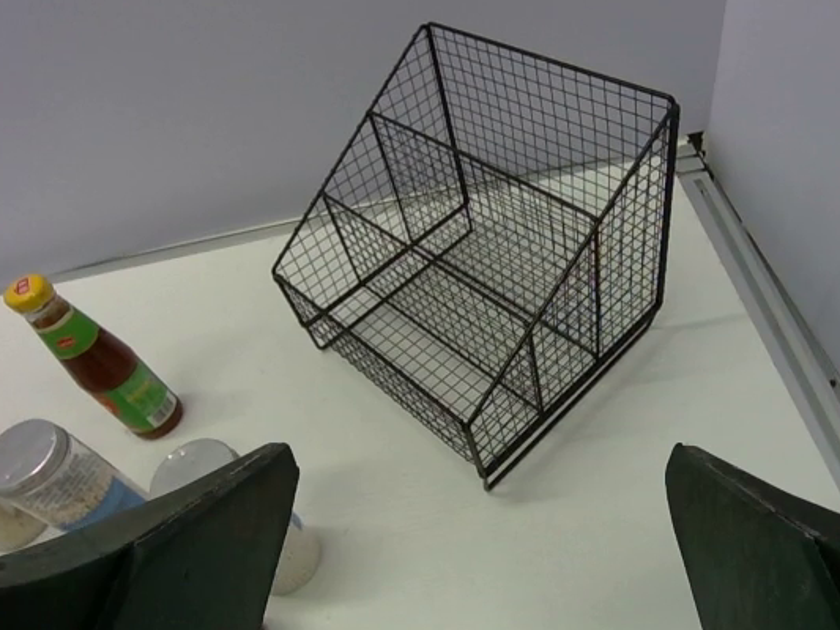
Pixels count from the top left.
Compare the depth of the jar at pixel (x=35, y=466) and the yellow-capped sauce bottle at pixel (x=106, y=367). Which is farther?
I think the yellow-capped sauce bottle.
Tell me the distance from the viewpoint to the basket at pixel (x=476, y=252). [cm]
Maybe 68.1 cm.
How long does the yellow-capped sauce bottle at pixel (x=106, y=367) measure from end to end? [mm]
Somewhere around 187 mm.
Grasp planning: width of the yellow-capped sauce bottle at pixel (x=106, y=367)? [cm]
My estimate is 4.7 cm.
